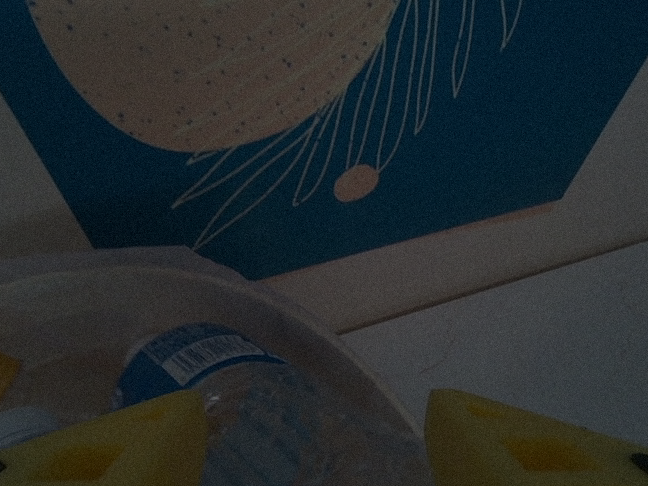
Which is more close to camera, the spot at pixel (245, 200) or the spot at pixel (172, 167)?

The spot at pixel (172, 167) is nearer.

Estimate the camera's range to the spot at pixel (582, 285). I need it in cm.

Close to 54.3 centimeters.

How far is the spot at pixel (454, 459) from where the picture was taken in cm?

The spot at pixel (454, 459) sits about 7.8 centimeters away.

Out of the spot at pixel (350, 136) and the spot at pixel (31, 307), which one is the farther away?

The spot at pixel (350, 136) is the more distant one.

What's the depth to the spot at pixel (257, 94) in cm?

Its depth is about 25.4 centimeters.

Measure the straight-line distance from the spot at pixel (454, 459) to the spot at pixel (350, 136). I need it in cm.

Estimated: 24.8 centimeters.

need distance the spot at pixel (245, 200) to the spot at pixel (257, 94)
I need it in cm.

About 8.1 centimeters apart.

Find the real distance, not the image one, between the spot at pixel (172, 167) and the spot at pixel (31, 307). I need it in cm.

My estimate is 11.8 centimeters.

